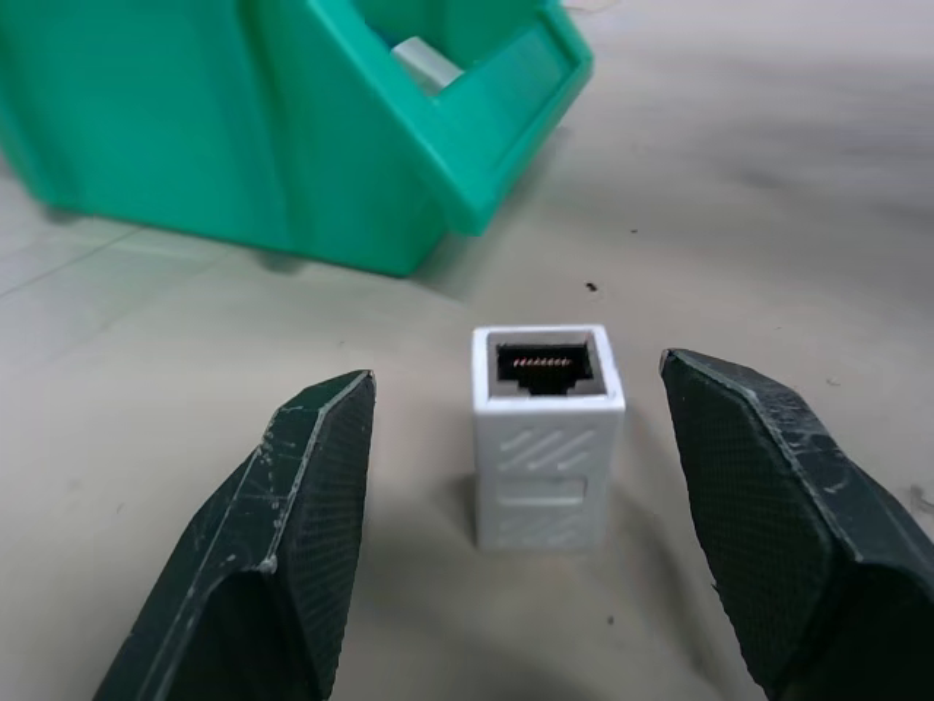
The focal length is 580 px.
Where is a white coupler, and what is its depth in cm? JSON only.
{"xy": [545, 434], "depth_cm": 8.1}
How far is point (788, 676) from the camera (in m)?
0.06
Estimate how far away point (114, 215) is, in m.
0.17
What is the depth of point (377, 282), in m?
0.15
